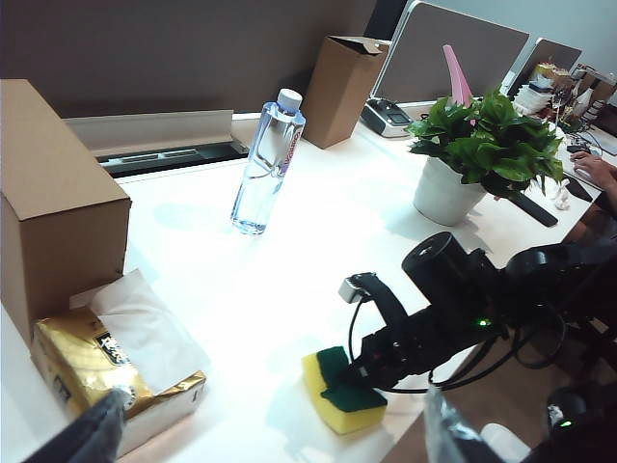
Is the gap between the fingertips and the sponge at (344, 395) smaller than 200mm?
no
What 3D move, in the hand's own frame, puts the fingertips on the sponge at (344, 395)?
right 38mm, down 318mm, forward 276mm
